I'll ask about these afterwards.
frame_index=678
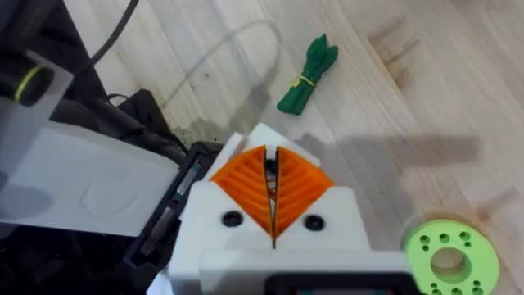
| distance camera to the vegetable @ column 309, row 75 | 35.3 cm |
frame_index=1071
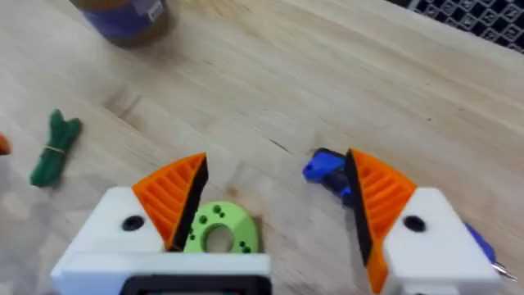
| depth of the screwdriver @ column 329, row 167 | 33.8 cm |
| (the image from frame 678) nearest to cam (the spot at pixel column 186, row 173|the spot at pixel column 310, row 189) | the spot at pixel column 310, row 189 |
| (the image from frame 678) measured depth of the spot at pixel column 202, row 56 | 41.2 cm |
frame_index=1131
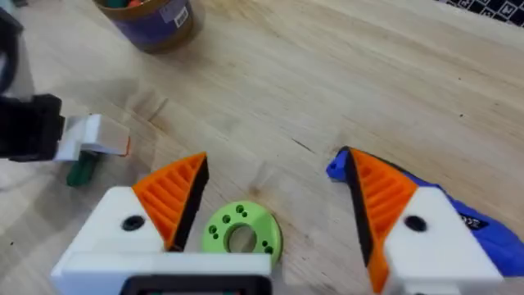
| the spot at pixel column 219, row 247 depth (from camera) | 33.1 cm |
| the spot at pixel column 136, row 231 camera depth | 14.5 cm |
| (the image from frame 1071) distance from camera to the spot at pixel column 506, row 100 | 40.0 cm |
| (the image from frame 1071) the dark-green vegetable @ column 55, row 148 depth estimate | 39.4 cm |
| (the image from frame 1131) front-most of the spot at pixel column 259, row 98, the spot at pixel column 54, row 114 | the spot at pixel column 54, row 114 |
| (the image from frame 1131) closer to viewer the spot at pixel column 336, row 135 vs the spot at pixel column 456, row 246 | the spot at pixel column 456, row 246 |
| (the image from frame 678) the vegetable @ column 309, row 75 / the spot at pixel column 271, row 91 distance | 5.6 cm |
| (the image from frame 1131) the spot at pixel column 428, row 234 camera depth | 14.2 cm |
